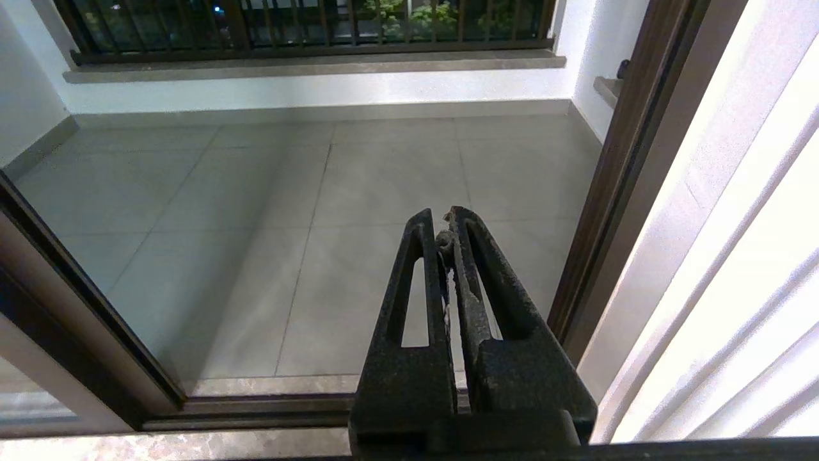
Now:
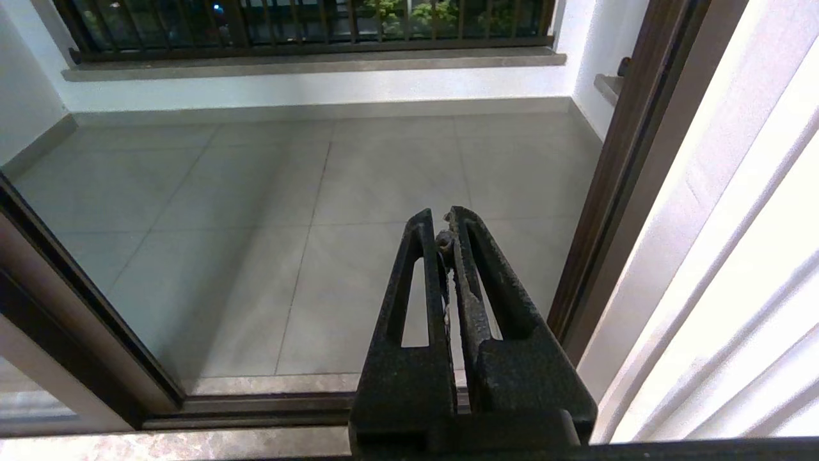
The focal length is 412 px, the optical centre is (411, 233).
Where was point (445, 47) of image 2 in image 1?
[445, 49]
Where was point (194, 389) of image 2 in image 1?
[194, 390]
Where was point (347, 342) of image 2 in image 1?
[347, 344]
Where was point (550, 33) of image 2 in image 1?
[550, 36]
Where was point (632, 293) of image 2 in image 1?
[632, 294]
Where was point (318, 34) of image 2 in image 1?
[319, 36]
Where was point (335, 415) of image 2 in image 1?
[335, 417]
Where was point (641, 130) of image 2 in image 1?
[640, 132]
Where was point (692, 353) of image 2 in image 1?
[692, 354]
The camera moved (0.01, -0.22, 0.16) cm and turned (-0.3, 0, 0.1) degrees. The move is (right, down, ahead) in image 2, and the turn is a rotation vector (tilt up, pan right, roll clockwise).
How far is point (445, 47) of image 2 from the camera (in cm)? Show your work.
Same point in image 1: (445, 49)
Lens distortion: small
Without the rotation = (445, 49) rotated by (0.3, 0, -0.1) degrees = (445, 46)
Shift in y = 46 − 47 = -1 px, too small to triangulate
Estimated depth ≈ 194.5 cm
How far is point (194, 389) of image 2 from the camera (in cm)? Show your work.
Same point in image 1: (194, 390)
Lens distortion: small
Without the rotation = (194, 390) rotated by (0.3, 0, -0.1) degrees = (195, 388)
Shift in x = 195 − 194 = 1 px, too small to triangulate
Estimated depth ≈ 97.6 cm
